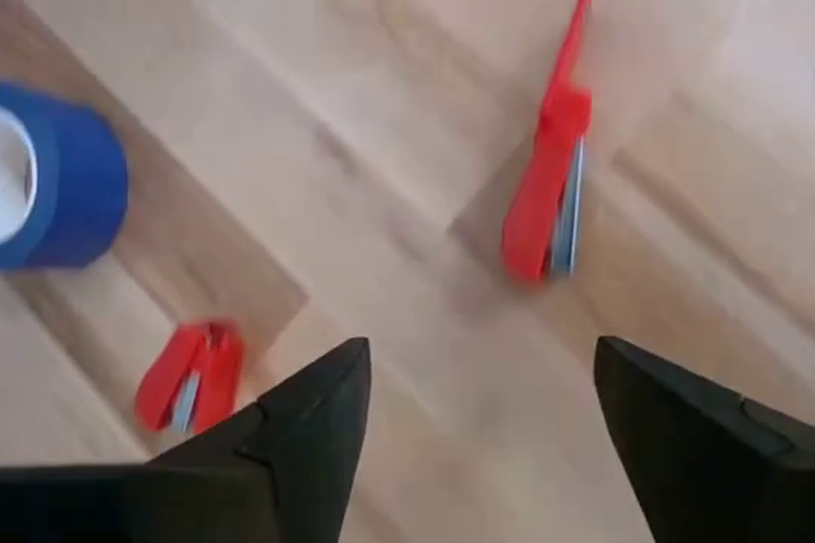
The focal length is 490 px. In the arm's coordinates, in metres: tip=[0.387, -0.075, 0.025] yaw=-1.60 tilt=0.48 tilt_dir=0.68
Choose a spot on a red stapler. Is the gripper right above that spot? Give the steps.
Red stapler: pixel (551, 163)
Going straight down, the gripper lands at: (523, 332)
Offset right in the picture ~ 0.011 m
Offset up in the picture ~ 0.047 m
Picture right, in the arm's axes = (cos(yaw), sin(yaw)) = (cos(-1.60), sin(-1.60)) = (-0.029, -1.000)
Picture up, in the arm's axes = (-sin(yaw), cos(yaw)) = (1.000, -0.029)
Move = offset right * picture right + offset up * picture up = 0.011 * (-0.029, -1.000) + 0.047 * (1.000, -0.029) = (0.047, -0.012) m
Goal = tip + move = (0.387, -0.075) + (0.047, -0.012) = (0.434, -0.087) m
Length of the move = sqrt(0.047**2 + (-0.012)**2) = 0.049 m
Lined up (within 0.02 m)? 0.049 >= 0.02, so no
